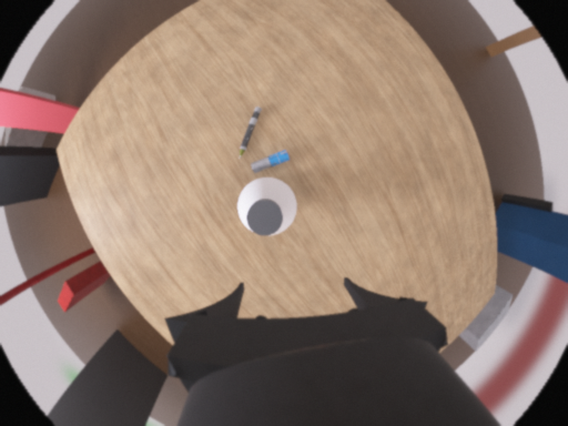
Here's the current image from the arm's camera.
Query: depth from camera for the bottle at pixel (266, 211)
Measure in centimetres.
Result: ~15.7 cm.
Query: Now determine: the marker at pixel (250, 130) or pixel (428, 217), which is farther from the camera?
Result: Pixel (428, 217).
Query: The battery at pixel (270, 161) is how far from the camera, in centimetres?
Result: ~34.3 cm.
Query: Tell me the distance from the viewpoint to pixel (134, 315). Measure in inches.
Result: ~42.8 in.
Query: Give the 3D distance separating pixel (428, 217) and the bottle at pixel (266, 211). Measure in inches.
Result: ~18.1 in.
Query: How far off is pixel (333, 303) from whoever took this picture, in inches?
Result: ~16.7 in.
